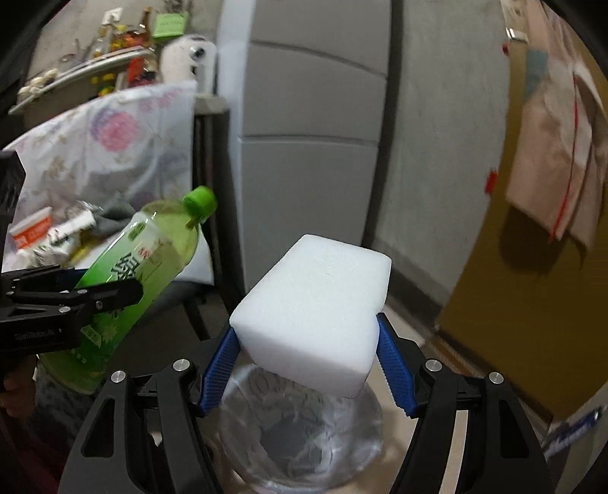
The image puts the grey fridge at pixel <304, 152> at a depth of 62.0cm.
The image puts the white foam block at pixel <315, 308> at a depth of 11.1cm.
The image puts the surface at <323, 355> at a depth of 9.1cm.
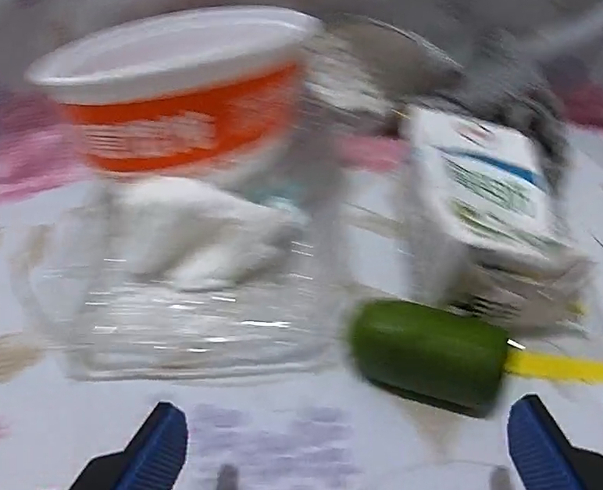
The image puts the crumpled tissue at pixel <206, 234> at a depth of 19.7cm.
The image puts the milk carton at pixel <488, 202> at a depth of 19.4cm.
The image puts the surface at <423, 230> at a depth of 18.0cm.
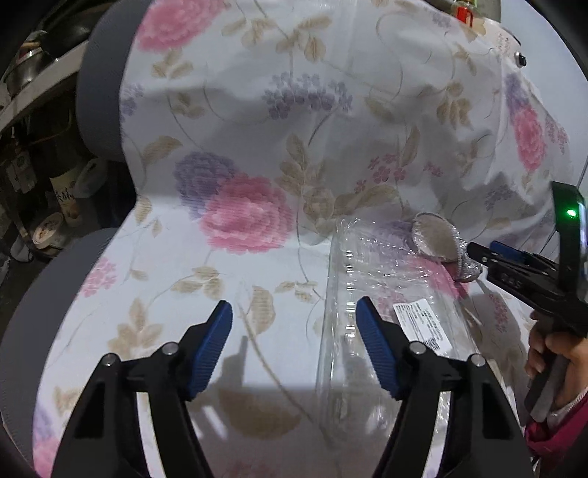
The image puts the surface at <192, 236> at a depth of 23.8cm.
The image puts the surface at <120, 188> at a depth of 24.4cm.
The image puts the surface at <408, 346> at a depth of 7.4cm.
